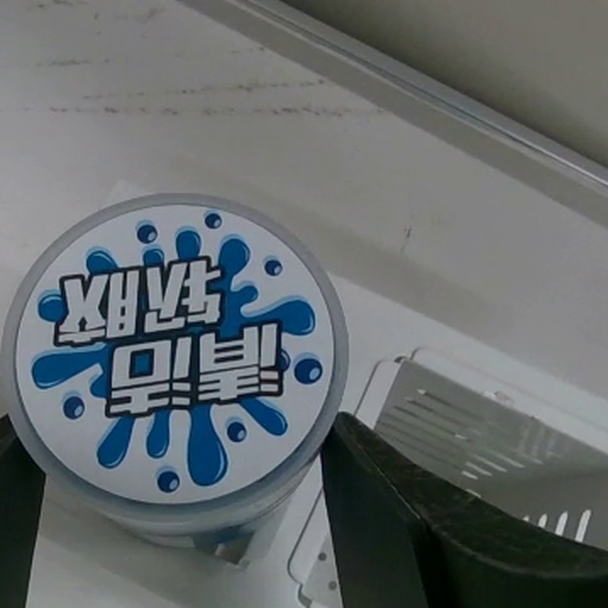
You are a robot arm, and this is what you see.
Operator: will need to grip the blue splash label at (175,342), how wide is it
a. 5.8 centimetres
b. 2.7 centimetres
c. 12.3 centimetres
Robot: a
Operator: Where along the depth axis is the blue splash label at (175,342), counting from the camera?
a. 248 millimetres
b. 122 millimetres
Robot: b
